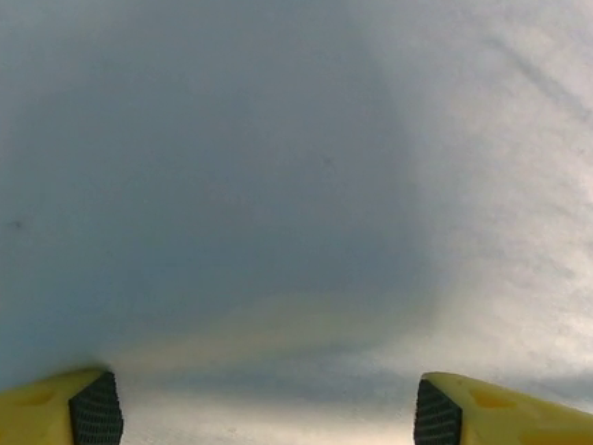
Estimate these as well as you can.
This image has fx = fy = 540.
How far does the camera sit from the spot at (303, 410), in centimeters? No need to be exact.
around 10 cm
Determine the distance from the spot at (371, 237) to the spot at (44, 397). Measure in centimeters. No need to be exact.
around 6 cm
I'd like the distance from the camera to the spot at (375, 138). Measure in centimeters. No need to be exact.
around 10 cm
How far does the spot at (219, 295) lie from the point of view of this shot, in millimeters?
around 98 mm
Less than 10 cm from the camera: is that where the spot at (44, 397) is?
yep
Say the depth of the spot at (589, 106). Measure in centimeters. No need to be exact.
around 12 cm
